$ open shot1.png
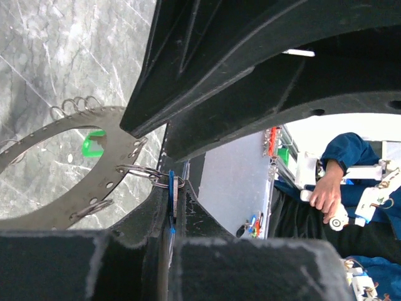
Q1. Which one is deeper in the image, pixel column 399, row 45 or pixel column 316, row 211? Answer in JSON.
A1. {"answer": "pixel column 316, row 211"}

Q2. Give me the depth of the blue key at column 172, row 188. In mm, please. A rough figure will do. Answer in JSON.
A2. {"answer_mm": 122}

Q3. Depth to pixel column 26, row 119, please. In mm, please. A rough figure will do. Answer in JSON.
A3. {"answer_mm": 229}

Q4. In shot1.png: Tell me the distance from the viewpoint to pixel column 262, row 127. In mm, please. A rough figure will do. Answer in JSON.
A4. {"answer_mm": 137}

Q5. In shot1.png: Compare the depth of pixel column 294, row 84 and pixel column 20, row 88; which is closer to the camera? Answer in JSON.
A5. {"answer": "pixel column 294, row 84"}

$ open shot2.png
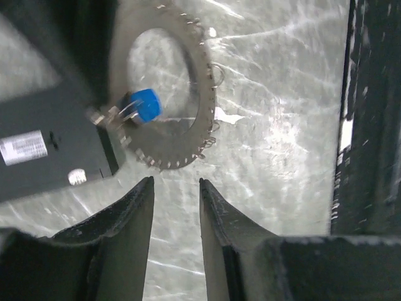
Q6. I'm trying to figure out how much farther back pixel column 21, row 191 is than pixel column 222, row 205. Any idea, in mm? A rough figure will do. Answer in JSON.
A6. {"answer_mm": 163}

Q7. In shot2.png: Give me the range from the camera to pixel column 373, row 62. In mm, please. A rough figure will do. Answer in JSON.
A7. {"answer_mm": 279}

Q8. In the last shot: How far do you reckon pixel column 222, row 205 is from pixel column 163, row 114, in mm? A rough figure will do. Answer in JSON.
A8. {"answer_mm": 194}

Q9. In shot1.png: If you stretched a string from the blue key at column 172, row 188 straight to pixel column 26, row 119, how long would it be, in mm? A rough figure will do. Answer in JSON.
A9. {"answer_mm": 182}

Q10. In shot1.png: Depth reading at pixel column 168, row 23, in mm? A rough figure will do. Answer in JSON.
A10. {"answer_mm": 122}

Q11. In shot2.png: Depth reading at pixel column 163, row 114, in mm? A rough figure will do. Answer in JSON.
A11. {"answer_mm": 282}

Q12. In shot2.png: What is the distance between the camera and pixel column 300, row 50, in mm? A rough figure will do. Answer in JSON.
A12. {"answer_mm": 275}

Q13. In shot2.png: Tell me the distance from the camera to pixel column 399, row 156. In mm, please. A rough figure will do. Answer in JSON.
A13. {"answer_mm": 298}

